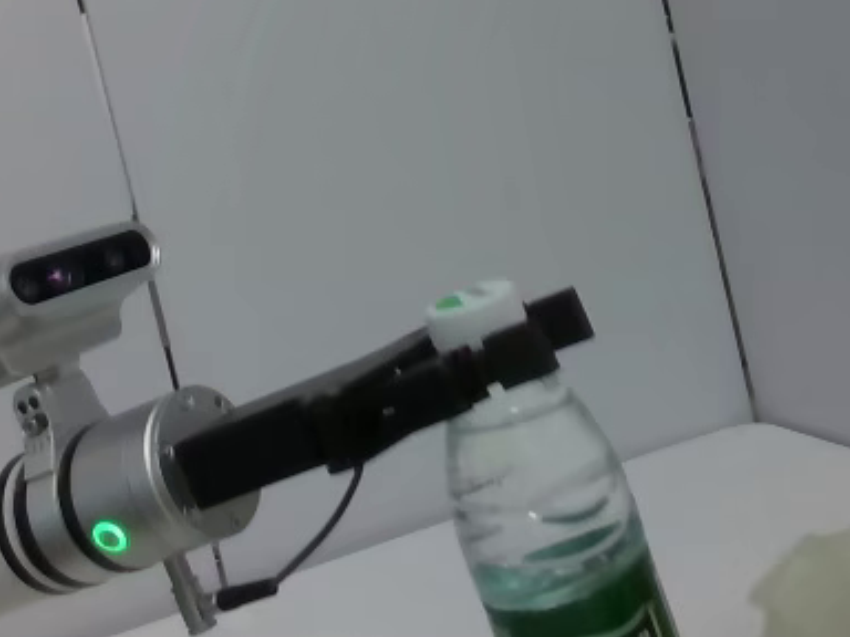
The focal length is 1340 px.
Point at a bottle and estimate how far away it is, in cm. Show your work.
Pixel: (547, 512)
Endpoints: (477, 586), (643, 531)
Size in the image = sqrt((643 - 477)^2 + (586 - 531)^2) = 175 px
Physical size: about 5.7 cm
Depth = focal length * physical size / size in the image = 1340 * 5.7 / 175 = 43.6 cm
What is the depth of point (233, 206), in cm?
88.6
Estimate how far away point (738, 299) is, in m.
0.984
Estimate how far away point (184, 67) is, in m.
0.876
